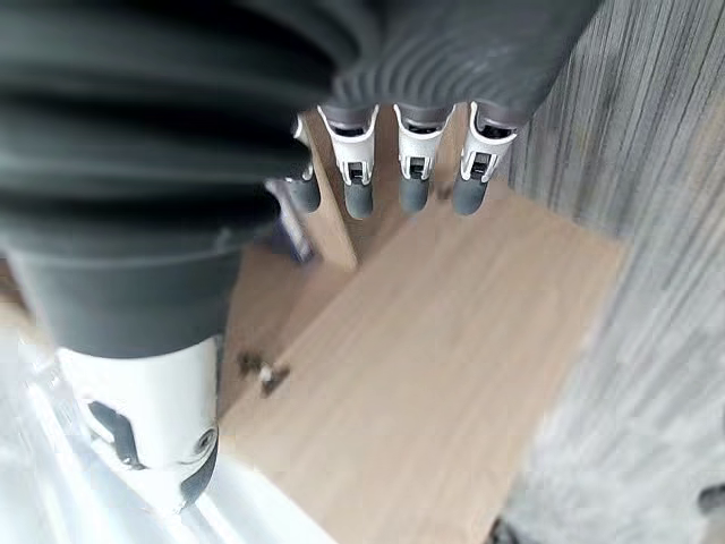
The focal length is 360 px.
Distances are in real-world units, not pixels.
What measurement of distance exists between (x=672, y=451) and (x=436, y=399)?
1113mm

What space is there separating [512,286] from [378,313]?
274 millimetres

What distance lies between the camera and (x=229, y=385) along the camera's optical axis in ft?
2.06

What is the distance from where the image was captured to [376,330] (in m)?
0.67

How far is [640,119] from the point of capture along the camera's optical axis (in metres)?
0.62

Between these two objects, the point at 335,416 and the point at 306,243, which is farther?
the point at 306,243

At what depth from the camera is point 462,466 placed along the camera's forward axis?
549 millimetres

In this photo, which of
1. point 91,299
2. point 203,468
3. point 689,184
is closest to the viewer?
point 91,299

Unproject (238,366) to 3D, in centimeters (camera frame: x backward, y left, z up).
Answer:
(-64.7, 19.3, -13.7)

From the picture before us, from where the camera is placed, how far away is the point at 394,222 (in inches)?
32.08

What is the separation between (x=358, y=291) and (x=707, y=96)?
2.113 ft

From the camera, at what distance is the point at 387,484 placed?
1.772ft

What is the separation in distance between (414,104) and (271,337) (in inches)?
25.02

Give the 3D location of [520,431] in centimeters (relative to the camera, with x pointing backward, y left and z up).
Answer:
(-57.2, -28.0, -22.3)

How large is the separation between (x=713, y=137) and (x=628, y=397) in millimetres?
846

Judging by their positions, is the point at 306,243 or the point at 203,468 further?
the point at 306,243

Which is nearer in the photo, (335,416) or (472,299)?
(335,416)

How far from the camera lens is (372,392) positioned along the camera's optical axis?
611mm

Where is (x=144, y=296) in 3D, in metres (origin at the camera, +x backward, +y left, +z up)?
(-0.063, 0.035, -0.001)

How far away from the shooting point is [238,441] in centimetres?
57.8

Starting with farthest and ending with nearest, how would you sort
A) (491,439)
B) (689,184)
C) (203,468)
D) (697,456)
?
(697,456) > (689,184) > (491,439) > (203,468)

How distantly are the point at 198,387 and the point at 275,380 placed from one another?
529 millimetres

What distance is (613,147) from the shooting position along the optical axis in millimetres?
679
